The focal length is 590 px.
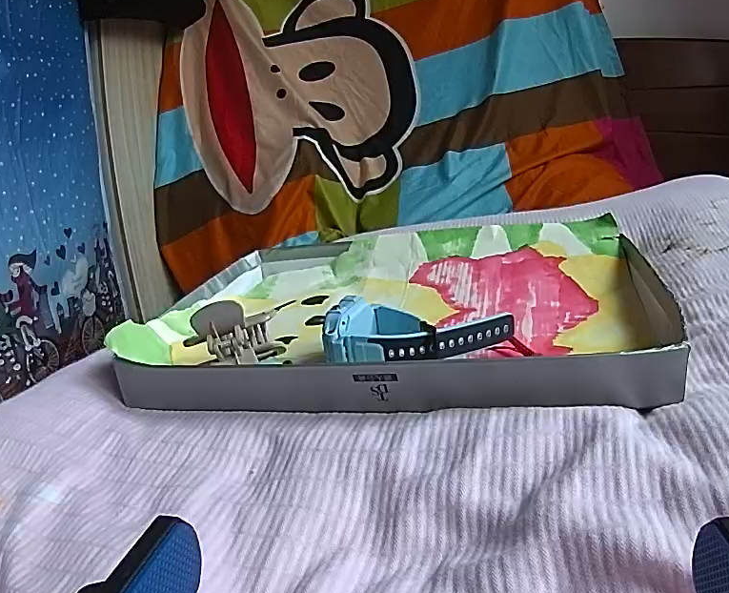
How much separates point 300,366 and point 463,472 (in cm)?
10.9

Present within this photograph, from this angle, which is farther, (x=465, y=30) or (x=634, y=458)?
(x=465, y=30)

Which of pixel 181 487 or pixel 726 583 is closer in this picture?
pixel 726 583

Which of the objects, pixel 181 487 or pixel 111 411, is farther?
pixel 111 411

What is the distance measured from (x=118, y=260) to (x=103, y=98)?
418mm

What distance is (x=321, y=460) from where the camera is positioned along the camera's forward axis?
27.2 cm

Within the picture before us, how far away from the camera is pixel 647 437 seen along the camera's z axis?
22.7 centimetres

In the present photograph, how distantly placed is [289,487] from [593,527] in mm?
139

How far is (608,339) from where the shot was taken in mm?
349

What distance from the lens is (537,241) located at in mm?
490

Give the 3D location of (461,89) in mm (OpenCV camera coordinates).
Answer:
(250, -567, 1509)

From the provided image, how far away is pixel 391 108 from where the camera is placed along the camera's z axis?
1.568 metres

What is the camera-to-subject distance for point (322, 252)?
55.7 centimetres

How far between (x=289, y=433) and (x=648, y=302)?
254 millimetres

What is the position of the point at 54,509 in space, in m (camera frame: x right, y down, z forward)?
(-0.156, 0.099, 0.246)

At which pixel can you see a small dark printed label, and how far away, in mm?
[380, 387], 300 mm

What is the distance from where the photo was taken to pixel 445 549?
0.209 meters

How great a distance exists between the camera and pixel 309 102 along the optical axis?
1.550 m
